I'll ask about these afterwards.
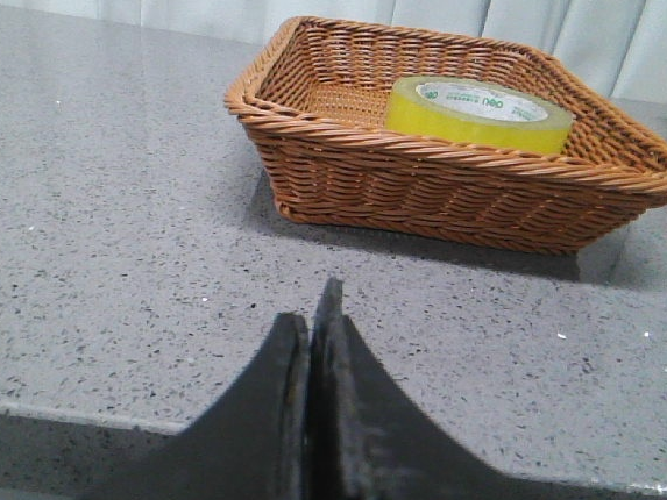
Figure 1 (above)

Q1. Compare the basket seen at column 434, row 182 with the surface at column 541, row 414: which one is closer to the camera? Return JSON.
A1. {"estimate": "surface at column 541, row 414"}

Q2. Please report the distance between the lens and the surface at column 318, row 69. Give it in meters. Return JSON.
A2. {"estimate_m": 0.549}

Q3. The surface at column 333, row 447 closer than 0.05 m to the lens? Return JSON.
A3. {"estimate": false}

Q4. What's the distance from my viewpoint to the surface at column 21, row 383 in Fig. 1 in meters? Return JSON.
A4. {"estimate_m": 0.192}

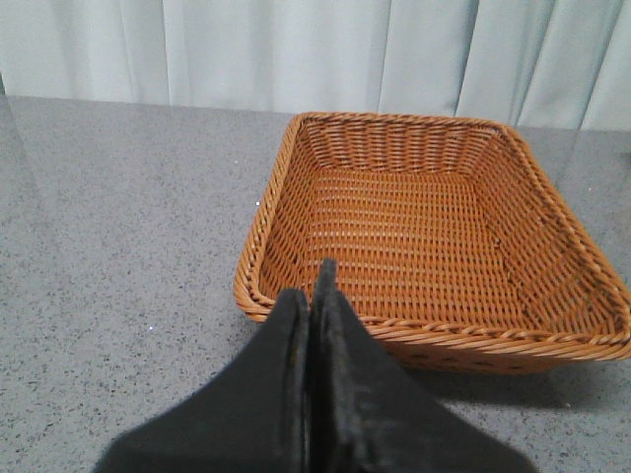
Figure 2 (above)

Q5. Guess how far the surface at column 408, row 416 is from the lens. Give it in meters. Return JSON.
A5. {"estimate_m": 0.063}

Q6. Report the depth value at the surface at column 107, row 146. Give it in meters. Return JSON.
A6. {"estimate_m": 0.608}

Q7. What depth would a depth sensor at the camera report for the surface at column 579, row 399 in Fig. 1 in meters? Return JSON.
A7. {"estimate_m": 0.228}

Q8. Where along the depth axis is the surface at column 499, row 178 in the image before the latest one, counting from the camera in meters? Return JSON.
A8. {"estimate_m": 0.273}

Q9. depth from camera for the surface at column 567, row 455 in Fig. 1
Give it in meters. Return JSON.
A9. {"estimate_m": 0.203}

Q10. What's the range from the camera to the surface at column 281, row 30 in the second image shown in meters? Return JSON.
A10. {"estimate_m": 0.677}

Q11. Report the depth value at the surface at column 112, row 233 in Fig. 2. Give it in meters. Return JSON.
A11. {"estimate_m": 0.449}

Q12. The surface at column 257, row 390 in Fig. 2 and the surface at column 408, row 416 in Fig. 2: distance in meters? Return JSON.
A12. {"estimate_m": 0.021}

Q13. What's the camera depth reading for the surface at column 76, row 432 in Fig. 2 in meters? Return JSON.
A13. {"estimate_m": 0.281}

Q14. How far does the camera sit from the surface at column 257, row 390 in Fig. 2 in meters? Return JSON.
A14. {"estimate_m": 0.068}

